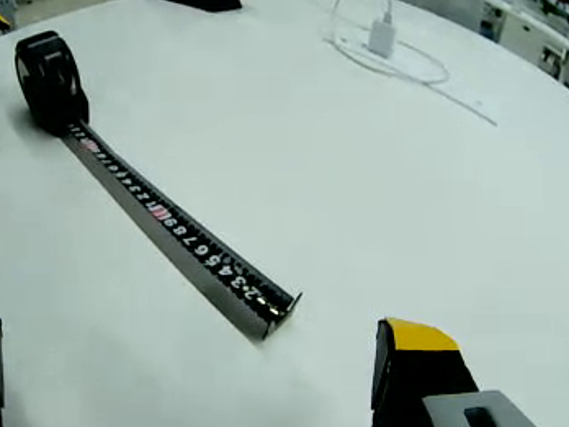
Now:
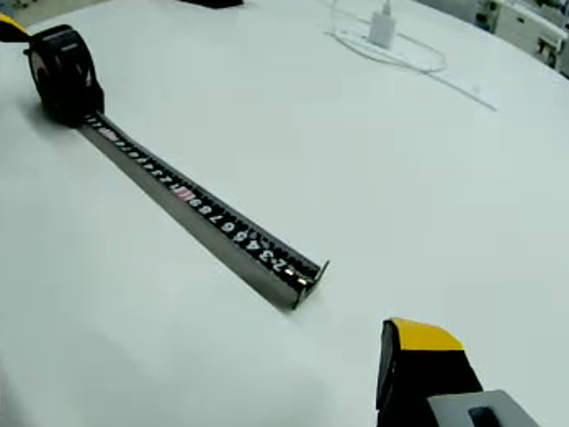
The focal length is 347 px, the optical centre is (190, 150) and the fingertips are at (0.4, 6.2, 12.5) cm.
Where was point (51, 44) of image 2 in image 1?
[35, 52]
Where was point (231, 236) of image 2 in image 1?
[203, 260]
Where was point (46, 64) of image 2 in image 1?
[30, 72]
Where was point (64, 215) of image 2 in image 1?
[45, 226]
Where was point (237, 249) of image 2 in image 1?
[209, 274]
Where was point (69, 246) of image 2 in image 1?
[48, 257]
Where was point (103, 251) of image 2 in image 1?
[80, 264]
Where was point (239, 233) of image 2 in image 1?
[212, 256]
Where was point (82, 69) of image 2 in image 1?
[65, 78]
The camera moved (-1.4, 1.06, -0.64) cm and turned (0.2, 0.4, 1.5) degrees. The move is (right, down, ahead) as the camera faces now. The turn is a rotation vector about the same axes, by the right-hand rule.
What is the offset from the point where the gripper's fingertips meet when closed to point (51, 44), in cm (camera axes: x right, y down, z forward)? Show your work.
In image 1: (35, 52)
Lens distortion: too large to triangulate
Depth ≈ 27.6 cm
Right of the camera ≈ -12.1 cm
Down from the camera ≈ -9.2 cm
Offset = (right, down, depth) − fingertips = (-12.1, -9.2, 27.6) − (0.4, 6.2, 12.5) = (-12.5, -15.4, 15.1) cm
Between the fingers? no
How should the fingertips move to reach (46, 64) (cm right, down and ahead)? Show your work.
In image 1: (30, 72)
Lens distortion: too large to triangulate
Depth ≈ 28.1 cm
Right of the camera ≈ -12.7 cm
Down from the camera ≈ -7.6 cm
Offset = (right, down, depth) − fingertips = (-12.7, -7.6, 28.1) − (0.4, 6.2, 12.5) = (-13.1, -13.8, 15.6) cm
Between the fingers? no
